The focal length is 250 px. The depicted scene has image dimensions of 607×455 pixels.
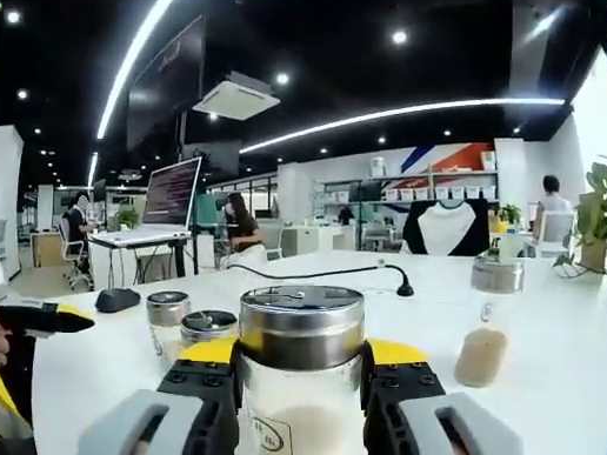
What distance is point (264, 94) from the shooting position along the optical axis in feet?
9.403

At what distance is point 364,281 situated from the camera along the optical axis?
1.990 feet

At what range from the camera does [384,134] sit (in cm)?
509.8

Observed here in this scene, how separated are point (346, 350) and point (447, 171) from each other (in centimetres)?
511.4

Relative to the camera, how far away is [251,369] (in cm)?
8.8

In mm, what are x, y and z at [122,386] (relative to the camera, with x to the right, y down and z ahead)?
(-178, 157, 157)

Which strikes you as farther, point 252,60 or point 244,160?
point 244,160

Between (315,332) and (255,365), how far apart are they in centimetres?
2.9

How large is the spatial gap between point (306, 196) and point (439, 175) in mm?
3152

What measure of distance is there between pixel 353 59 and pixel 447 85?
1.568 meters

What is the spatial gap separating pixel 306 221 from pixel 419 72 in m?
3.056

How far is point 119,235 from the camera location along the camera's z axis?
1.990 ft

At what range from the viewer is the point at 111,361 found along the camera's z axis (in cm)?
19.1

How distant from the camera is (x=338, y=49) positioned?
2454mm

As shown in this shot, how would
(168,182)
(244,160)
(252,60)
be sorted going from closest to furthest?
(168,182)
(252,60)
(244,160)

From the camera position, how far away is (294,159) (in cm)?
585.8

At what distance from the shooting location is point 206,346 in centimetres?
9.0

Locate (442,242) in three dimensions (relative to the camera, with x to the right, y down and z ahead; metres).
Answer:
(0.635, 0.069, 1.006)

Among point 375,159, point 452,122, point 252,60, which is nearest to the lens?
point 252,60

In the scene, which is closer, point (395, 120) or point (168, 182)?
point (168, 182)

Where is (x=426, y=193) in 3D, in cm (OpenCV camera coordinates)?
(243.5, -67.8, 447.2)

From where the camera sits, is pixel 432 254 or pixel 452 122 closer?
pixel 432 254

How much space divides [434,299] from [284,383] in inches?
17.54
